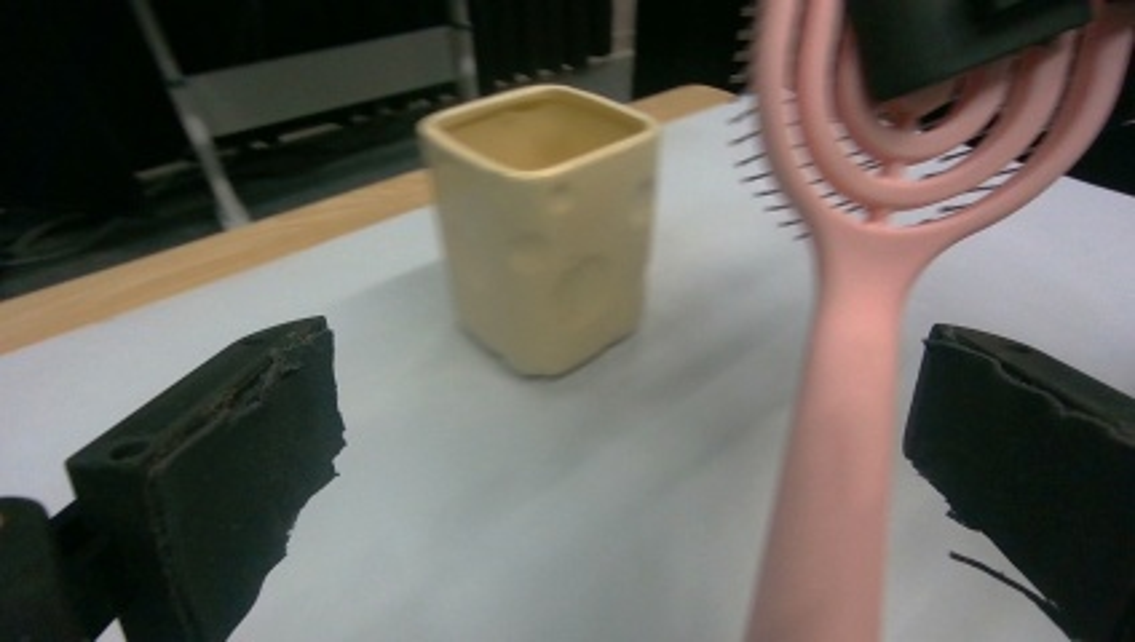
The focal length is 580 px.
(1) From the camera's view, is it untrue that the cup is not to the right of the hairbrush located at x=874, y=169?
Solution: no
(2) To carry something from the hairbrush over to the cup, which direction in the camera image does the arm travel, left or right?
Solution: left
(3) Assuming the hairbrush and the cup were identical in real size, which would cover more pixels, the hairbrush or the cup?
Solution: the hairbrush
